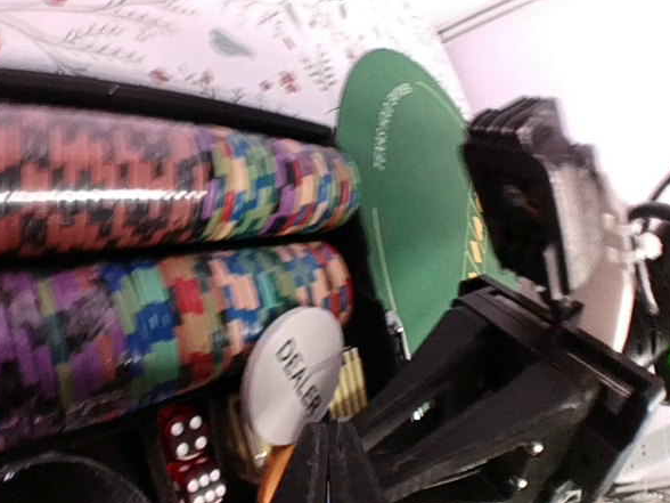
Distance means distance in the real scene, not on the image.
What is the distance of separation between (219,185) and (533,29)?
71.5 cm

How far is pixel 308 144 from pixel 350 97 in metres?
0.14

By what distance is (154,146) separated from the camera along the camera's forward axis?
0.306ft

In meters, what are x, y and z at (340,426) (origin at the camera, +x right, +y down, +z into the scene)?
(0.001, 0.042, 0.087)

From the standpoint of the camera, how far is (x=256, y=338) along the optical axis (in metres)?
0.11

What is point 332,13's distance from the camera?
296 millimetres

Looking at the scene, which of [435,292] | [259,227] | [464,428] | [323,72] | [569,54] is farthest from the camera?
[569,54]

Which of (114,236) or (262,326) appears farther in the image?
(262,326)

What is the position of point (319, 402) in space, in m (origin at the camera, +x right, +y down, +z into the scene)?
(-0.005, 0.051, 0.126)

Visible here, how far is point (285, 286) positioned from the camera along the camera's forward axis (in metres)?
0.12

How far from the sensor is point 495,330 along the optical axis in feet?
0.44

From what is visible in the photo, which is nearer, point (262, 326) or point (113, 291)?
point (113, 291)

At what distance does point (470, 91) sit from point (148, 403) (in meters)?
0.73

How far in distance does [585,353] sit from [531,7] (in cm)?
70.6

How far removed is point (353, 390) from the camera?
0.15 metres

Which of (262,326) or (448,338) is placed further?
(448,338)

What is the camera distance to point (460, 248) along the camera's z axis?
377 mm

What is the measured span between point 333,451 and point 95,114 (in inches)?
4.02

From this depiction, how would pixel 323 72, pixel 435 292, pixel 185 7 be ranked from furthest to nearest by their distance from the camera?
pixel 435 292 → pixel 323 72 → pixel 185 7

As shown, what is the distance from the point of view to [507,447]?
98 mm

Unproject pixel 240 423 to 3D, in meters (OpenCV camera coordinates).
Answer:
(-0.029, 0.054, 0.111)

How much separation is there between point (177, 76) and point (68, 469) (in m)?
0.16

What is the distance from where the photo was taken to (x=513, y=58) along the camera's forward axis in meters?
0.60
